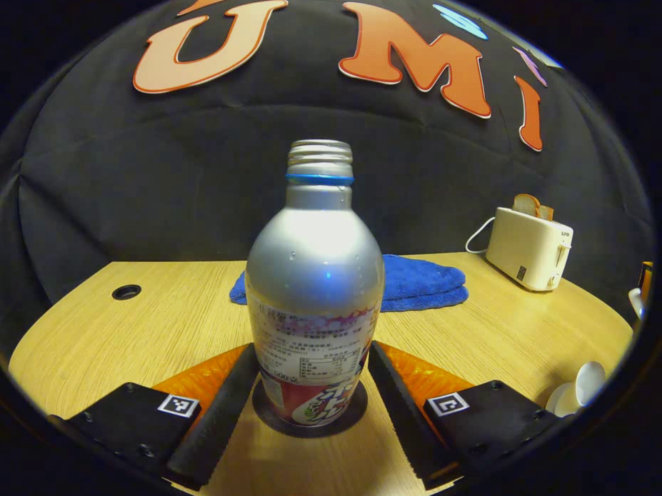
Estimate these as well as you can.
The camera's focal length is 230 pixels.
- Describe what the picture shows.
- A gripper with orange and black fingers is around a silver bottle on a light wooden table, with a blue cloth and a white toaster holding bread behind it and large orange letters on a black backdrop.
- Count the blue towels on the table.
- One
- In this picture, how far from the camera is the spot seen at (350, 418) (millimetres)? Roughly is fine.
- 115 millimetres
- How far away does the spot at pixel (174, 163) sit from the point where this was shot (millimetres)? Roughly is fine.
- 286 millimetres
- Say how far the spot seen at (350, 418) is from the spot at pixel (289, 248). Measure in millimetres. Roughly is fine.
- 143 millimetres
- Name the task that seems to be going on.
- Grasping or placing a silver bottle
